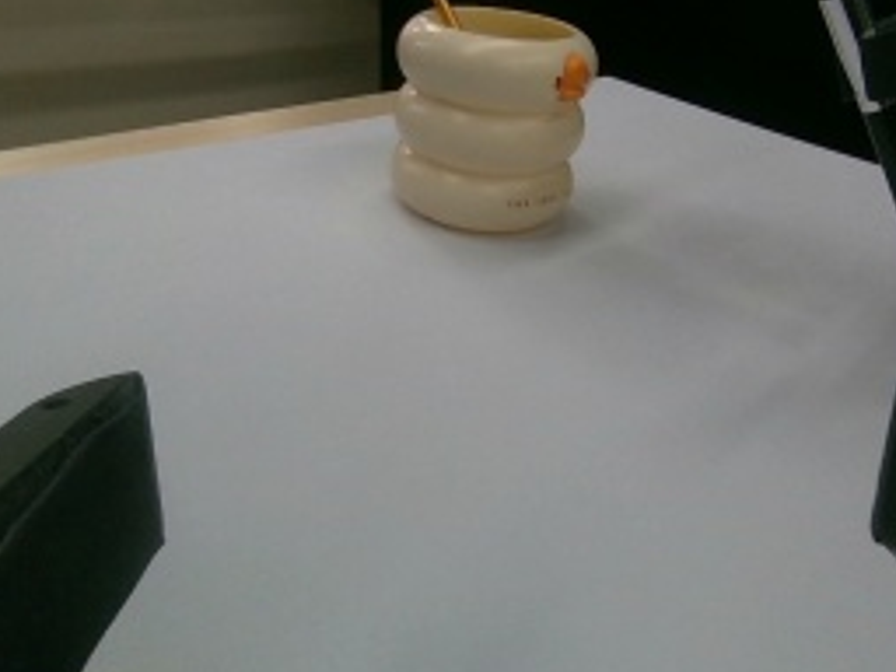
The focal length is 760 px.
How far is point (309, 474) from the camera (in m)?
0.242
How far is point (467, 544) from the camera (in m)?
0.224
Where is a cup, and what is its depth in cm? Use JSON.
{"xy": [502, 71], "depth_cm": 35.0}
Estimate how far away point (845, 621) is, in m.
0.212
